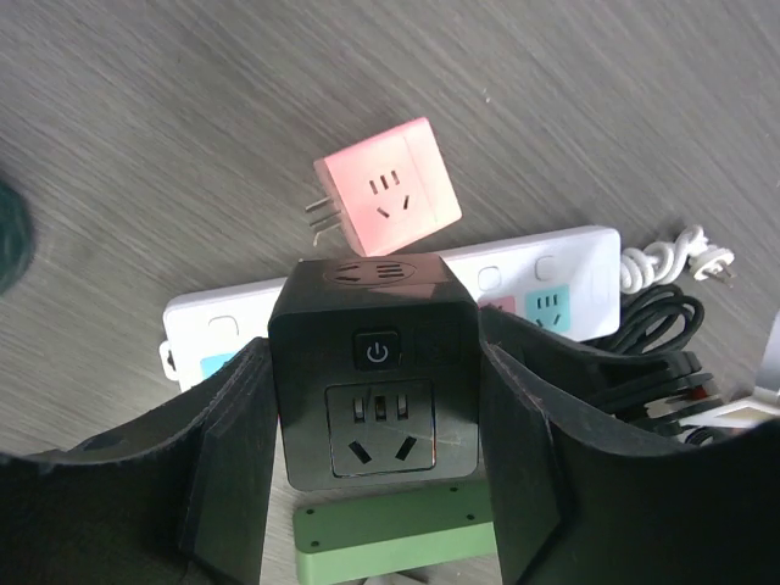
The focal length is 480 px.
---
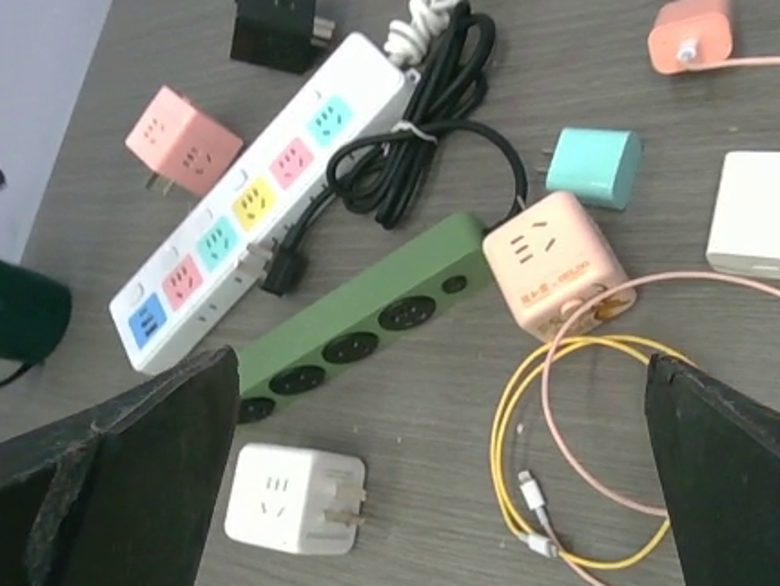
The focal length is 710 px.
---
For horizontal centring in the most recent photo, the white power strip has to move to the right.
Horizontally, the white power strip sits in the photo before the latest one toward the right.
